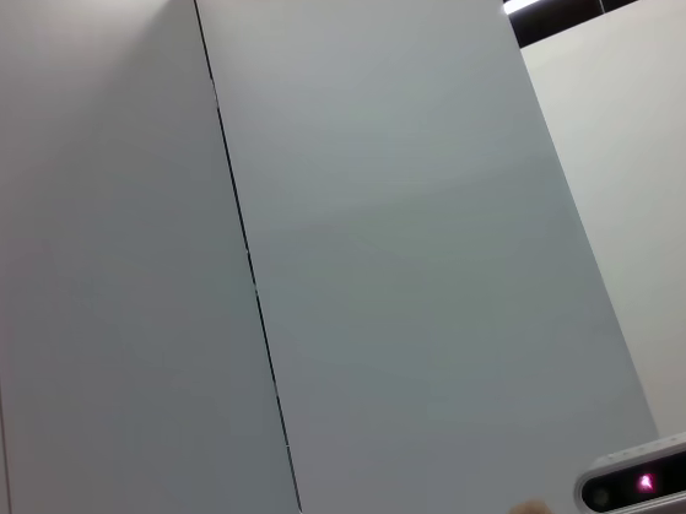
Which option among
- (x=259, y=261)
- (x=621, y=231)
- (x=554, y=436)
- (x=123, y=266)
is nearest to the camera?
(x=123, y=266)

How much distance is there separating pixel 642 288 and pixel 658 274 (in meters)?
0.061

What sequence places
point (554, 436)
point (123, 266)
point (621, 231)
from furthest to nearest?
1. point (621, 231)
2. point (554, 436)
3. point (123, 266)

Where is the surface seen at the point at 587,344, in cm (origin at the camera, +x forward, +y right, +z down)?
(82.7, 26.8, 9.6)

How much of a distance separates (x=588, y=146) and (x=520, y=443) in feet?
5.538

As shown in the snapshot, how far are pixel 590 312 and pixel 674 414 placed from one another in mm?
1446

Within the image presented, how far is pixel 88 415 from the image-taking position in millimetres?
616

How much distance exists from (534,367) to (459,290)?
0.122m

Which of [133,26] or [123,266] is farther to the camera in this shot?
[133,26]

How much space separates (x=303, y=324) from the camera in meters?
0.928

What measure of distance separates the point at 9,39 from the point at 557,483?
0.697m

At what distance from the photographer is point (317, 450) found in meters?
0.887

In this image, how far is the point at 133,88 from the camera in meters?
0.846

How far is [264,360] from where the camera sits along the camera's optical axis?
0.920 m

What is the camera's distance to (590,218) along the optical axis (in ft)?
7.445

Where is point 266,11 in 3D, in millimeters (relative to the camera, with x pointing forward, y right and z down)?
(1039, -105, -339)

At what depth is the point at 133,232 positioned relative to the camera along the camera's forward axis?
29.80 inches

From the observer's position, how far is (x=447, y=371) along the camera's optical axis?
2.834 feet

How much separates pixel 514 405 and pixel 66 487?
479 millimetres

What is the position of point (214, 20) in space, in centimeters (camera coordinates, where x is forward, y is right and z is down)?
(106.2, -18.2, -33.5)

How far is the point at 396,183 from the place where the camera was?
931 mm

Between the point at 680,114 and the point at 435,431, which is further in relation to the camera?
the point at 680,114

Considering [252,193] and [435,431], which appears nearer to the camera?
[435,431]
